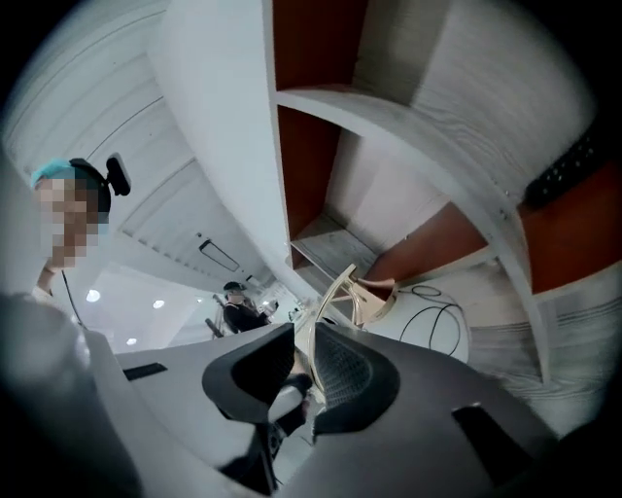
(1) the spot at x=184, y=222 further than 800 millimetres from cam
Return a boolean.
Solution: true
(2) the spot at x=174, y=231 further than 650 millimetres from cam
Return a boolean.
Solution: true
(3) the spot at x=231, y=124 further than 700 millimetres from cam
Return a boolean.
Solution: false
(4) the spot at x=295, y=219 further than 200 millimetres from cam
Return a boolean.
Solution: true
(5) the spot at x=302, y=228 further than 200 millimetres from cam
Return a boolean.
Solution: true
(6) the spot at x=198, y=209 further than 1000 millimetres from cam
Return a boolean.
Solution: true
